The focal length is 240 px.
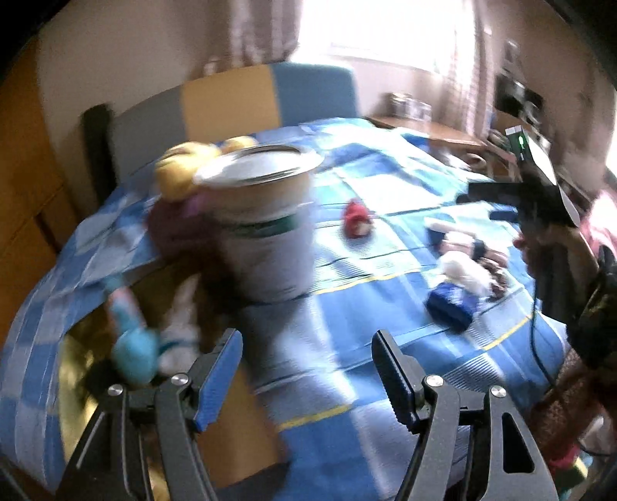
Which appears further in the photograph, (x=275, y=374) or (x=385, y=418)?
(x=275, y=374)

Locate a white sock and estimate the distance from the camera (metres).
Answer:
(181, 320), 0.226 metres

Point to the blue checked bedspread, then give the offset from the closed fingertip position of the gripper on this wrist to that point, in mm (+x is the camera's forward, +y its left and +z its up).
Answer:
(347, 328), offset (134, -48, -34)

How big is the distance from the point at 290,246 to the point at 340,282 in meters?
0.107

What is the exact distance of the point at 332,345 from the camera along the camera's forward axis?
24.8 cm

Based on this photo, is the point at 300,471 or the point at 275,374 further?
the point at 275,374

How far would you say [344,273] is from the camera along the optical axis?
12.83 inches

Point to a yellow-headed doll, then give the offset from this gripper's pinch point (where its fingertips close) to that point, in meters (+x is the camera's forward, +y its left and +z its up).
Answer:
(181, 177), offset (0.095, 0.139, 0.137)

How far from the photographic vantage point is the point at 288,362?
0.232 m

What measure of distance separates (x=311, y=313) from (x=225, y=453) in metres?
0.190

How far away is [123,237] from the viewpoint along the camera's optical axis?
1.434 feet

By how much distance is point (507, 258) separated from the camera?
28.3cm

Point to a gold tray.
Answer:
(77, 358)

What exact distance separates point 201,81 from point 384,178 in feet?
2.670

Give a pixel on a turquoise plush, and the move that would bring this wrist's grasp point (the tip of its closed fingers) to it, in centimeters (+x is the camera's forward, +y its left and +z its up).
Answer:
(135,347), offset (5.2, 17.1, -4.5)

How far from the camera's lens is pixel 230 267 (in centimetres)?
26.6

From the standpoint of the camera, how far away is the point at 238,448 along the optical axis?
0.168 m

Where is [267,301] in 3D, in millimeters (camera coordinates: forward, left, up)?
(288, 48, -41)

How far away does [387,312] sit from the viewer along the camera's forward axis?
0.900 feet

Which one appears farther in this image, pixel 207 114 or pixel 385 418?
pixel 207 114

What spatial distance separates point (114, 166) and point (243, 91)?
2.089 ft

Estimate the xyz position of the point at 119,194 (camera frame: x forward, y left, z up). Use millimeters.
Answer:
(599, 645, 258)
